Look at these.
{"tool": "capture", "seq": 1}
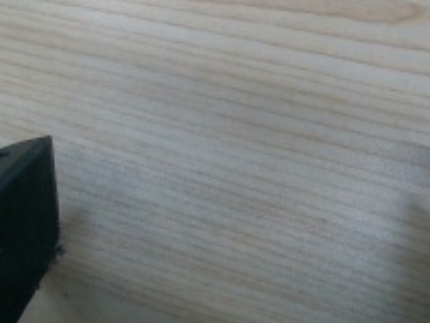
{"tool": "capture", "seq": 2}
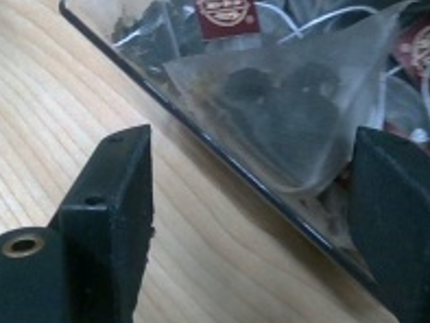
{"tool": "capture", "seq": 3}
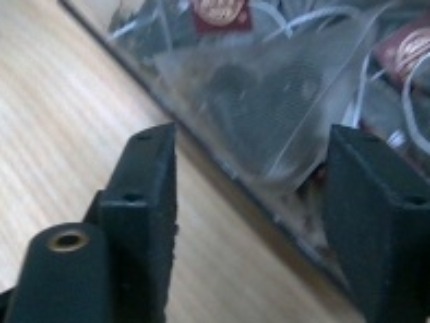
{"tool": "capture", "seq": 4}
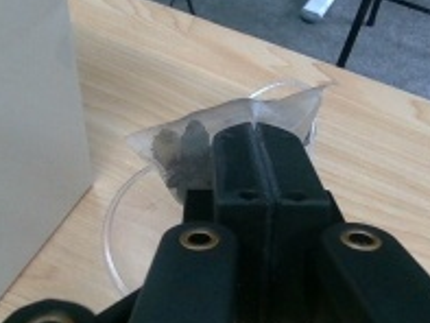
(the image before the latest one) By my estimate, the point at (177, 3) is 148 millimeters from the camera.
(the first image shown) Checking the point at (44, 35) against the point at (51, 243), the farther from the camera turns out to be the point at (44, 35).
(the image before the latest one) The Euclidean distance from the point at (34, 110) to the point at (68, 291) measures 166 millimeters.
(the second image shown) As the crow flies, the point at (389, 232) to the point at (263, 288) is 92 millimeters.
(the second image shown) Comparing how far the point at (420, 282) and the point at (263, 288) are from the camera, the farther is the point at (263, 288).
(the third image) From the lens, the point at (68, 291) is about 61 millimeters away.
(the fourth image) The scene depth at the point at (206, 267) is 68 millimeters.
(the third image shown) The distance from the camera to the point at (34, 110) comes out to 210 millimeters.
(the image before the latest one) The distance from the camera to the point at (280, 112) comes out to 137 millimeters.
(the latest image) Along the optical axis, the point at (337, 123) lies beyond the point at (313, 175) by 246 millimeters.
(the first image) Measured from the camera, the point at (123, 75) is 118 millimeters away.
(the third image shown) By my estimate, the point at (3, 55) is 227 millimeters from the camera.
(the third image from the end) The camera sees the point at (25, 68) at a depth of 224 millimeters.
